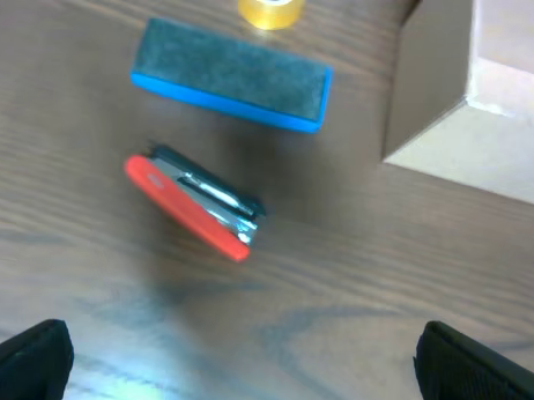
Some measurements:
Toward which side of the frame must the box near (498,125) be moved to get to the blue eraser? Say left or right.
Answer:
left
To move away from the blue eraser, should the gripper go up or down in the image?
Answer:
down
